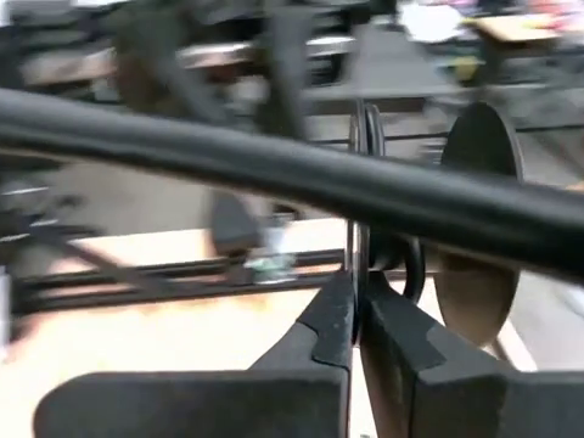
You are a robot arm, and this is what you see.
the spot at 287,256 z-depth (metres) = 0.70
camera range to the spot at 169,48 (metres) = 0.18
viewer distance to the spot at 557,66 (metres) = 2.54
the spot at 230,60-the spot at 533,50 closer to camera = spot at 230,60
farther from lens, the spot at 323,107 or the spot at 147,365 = spot at 323,107
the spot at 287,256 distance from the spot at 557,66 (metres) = 2.82
